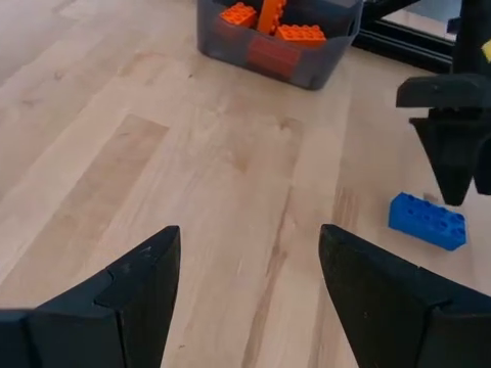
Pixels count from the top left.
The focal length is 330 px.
Depth to the blue block at pixel x=423, y=220, please. Give it in centimetres.
about 31.5 cm
Before I do anything, I need to know how wide the blue block at pixel x=423, y=220 is. Give it in centimetres.
about 3.6 cm
